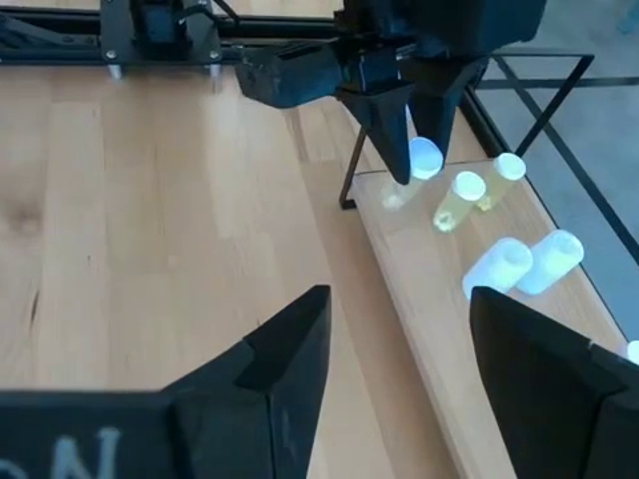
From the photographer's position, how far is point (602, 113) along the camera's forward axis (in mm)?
2104

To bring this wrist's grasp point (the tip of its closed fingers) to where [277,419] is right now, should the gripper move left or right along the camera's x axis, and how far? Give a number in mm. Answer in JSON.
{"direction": "left", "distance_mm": 27}

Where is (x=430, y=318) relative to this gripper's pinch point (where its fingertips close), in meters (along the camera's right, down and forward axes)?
(0.071, 0.047, 0.242)

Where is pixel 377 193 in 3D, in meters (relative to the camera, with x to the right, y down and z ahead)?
(0.056, -0.044, 0.412)

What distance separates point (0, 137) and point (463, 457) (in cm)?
49.7

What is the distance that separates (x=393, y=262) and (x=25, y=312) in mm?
294

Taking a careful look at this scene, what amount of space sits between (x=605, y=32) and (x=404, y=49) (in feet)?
10.547

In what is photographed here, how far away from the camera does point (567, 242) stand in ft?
1.099

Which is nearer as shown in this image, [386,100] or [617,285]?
[386,100]

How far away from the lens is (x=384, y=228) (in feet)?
1.285

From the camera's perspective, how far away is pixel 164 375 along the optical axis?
0.342 metres

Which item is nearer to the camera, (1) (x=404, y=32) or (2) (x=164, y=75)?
(1) (x=404, y=32)

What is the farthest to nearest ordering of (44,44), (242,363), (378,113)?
(44,44) → (378,113) → (242,363)

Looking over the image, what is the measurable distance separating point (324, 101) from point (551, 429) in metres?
0.514

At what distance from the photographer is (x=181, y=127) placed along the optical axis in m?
0.481

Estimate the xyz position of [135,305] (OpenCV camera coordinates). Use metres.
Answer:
(-0.150, 0.054, 0.369)

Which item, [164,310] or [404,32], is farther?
[164,310]

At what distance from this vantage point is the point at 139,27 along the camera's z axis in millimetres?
497

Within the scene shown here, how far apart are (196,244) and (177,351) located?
0.100 metres

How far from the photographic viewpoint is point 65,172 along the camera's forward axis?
428 mm

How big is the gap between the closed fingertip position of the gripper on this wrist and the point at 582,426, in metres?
0.053

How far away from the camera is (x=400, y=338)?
0.384 meters

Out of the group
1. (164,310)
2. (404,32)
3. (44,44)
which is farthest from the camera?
(44,44)

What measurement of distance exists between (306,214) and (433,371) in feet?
0.652

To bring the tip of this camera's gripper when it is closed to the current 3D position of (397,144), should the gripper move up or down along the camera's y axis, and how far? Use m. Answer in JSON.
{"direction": "up", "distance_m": 0.075}

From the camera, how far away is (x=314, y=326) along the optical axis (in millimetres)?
85

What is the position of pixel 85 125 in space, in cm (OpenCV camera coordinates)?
(-23.8, -11.7, 46.2)
